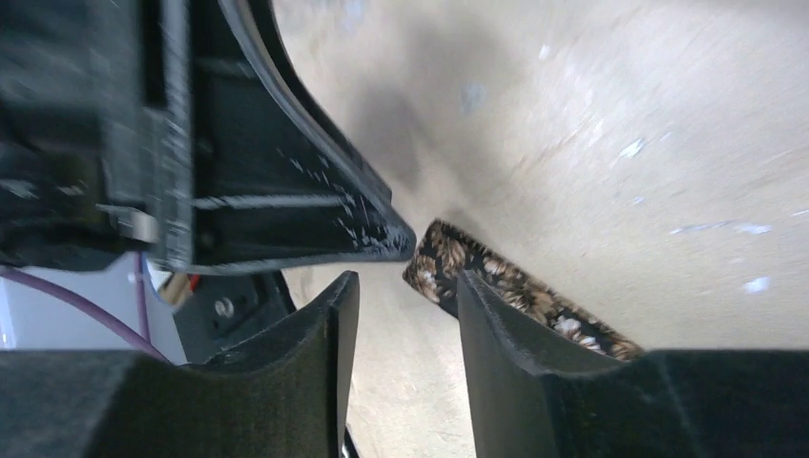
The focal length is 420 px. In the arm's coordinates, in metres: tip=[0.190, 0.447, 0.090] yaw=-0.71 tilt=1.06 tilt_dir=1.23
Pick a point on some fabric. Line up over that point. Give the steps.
Fabric: at (450, 253)
Spot straight below the gripper: (490, 272)
Gap right in the image ≈ -0.014 m
Gap up in the image ≈ 0.010 m
Image right, in the arm's axes = (cos(yaw), sin(yaw)) = (cos(-0.71), sin(-0.71)) = (0.758, -0.652)
Image up, in the arm's axes = (-sin(yaw), cos(yaw)) = (0.652, 0.758)
Move = gap right * image right + gap up * image up = -0.014 * (0.758, -0.652) + 0.010 * (0.652, 0.758) = (-0.004, 0.017) m
New position = tip + move = (0.190, 0.447) + (-0.004, 0.017) = (0.186, 0.464) m
Distance to move = sqrt((-0.004)^2 + 0.017^2) = 0.017 m
Already lined up (within 0.02 m)? 0.017 < 0.02, so yes
